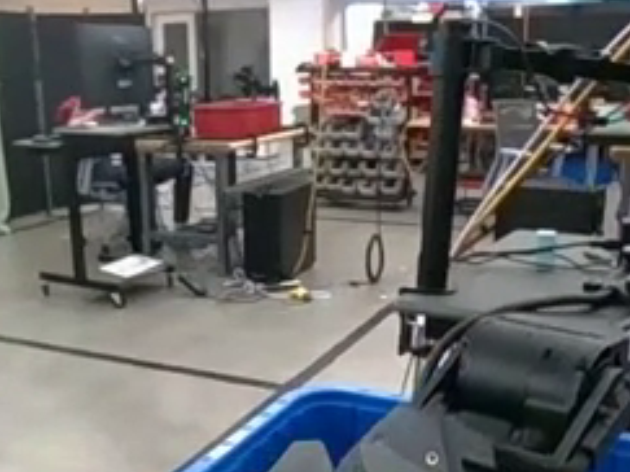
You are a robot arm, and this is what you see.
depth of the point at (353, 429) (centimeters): 78
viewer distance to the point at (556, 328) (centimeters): 40
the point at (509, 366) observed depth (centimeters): 38
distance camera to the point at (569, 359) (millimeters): 374
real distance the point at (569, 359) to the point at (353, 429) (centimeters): 43
